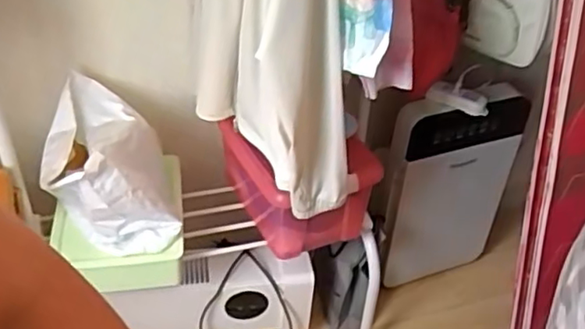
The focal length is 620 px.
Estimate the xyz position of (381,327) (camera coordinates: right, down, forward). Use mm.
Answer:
(222, 408, 1564)

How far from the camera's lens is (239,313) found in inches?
56.83

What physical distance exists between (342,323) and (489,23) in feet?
2.575

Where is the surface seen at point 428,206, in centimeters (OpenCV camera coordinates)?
(34.3, 10.5, 157.2)

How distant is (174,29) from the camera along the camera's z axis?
121.0cm

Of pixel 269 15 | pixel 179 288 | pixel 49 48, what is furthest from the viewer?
pixel 179 288

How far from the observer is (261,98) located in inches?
40.07

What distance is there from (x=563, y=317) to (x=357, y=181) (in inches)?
19.98

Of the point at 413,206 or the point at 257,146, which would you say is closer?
the point at 257,146

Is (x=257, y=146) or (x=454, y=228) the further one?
(x=454, y=228)

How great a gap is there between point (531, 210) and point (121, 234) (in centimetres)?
75.7

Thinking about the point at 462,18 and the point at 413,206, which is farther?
the point at 413,206

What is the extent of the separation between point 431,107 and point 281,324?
0.601m

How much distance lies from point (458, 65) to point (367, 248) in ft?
1.447

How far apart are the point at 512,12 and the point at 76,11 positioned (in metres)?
0.809

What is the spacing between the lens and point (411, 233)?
1.604 metres

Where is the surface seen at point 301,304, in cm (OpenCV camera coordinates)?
(2.0, 31.6, 140.8)

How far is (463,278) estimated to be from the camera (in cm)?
170.8

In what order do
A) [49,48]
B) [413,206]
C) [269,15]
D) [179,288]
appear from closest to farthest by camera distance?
[269,15] < [49,48] < [179,288] < [413,206]

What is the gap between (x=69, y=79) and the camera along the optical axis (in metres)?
1.209

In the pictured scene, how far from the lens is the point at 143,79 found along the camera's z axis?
1.264 m

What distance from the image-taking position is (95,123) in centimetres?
116.9

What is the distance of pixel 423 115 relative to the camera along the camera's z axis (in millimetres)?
1365
